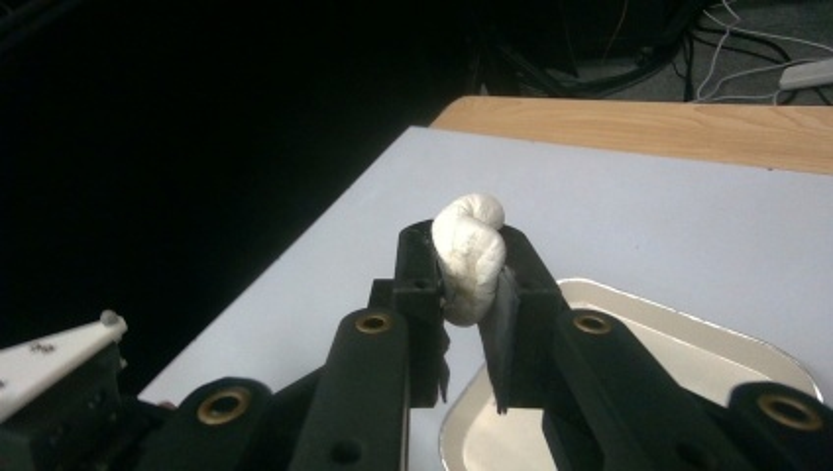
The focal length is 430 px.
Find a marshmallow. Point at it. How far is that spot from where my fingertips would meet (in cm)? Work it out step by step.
Where the fingertips would meet: at (449, 260), depth ≈ 11.2 cm
Marshmallow: at (470, 258), depth ≈ 9.1 cm
Forward = object depth - fingertip depth = 9.1 - 11.2 = -2.1 cm
Right of the fingertips ≈ 0.3 cm
Down from the fingertips ≈ -0.2 cm
Distance = sqrt(forward^2 + right^2 + down^2) = sqrt((-2.1)^2 + 0.3^2 + (-0.2)^2) = 2.1 cm
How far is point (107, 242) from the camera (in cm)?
73.3
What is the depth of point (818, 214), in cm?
26.0
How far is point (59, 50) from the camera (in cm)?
68.0
